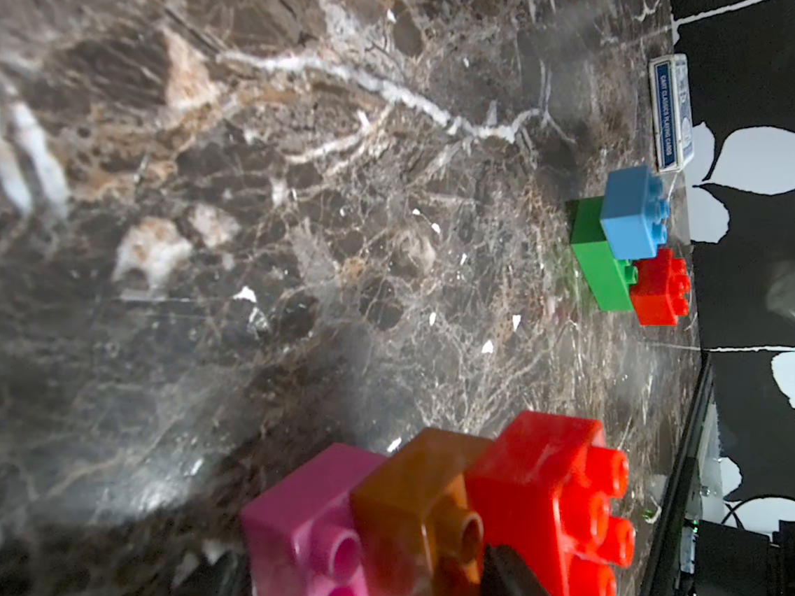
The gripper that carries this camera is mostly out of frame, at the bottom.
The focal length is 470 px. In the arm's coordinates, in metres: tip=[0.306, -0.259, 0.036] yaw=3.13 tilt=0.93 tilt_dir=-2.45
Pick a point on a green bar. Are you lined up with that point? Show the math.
Green bar: at (588, 250)
Spot straight below the gripper: (351, 564)
Error right in the picture ≈ 0.205 m
Error up in the picture ≈ 0.089 m
Picture right, in the arm's axes = (cos(yaw), sin(yaw)) = (cos(3.13), sin(3.13)) = (-1.000, 0.012)
Picture up, in the arm's axes = (-sin(yaw), cos(yaw)) = (-0.012, -1.000)
Move = error right × picture right + error up × picture up = 0.205 × (-1.000, 0.012) + 0.089 × (-0.012, -1.000) = (-0.206, -0.087) m
New position = tip + move = (0.306, -0.259) + (-0.206, -0.087) = (0.100, -0.346) m
Distance to move = √((-0.206)² + (-0.087)²) = 0.224 m
Lined up (within 0.02 m)? 0.224 ≥ 0.02, so no
